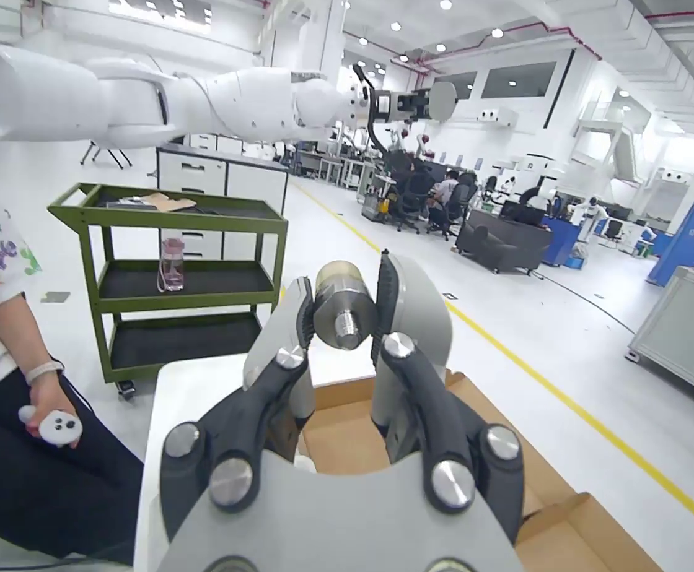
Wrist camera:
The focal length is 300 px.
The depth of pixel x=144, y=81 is 0.400 m.
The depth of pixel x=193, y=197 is 1.219 m.
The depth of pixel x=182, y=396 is 0.579 m.
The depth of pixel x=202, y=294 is 1.121 m.
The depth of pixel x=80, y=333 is 1.400 m.
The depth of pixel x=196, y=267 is 1.345 m.
